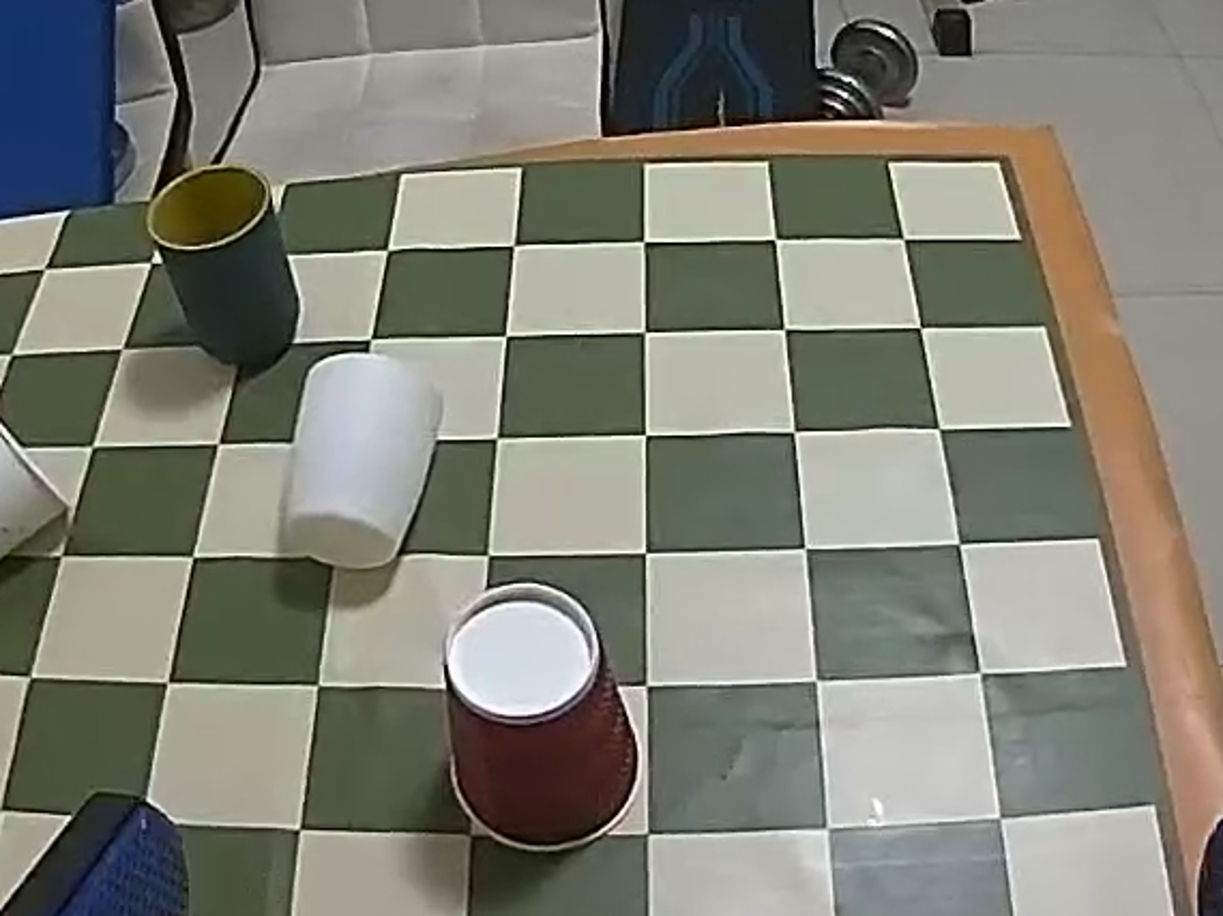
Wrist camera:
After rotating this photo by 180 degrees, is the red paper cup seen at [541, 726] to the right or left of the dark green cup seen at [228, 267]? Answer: Left.
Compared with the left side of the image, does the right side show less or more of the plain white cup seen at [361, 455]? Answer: Less.
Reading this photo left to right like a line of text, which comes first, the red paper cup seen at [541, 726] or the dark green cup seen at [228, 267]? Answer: The dark green cup.
